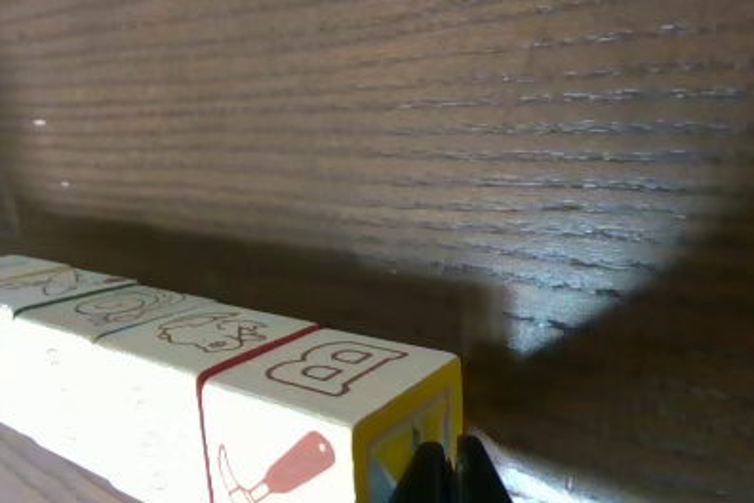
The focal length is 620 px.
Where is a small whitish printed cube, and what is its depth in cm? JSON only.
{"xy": [185, 345], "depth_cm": 10.6}
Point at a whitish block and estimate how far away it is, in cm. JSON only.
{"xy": [67, 378], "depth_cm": 11.3}
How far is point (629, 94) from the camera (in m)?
0.081
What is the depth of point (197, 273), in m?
0.137
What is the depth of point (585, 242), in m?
0.087
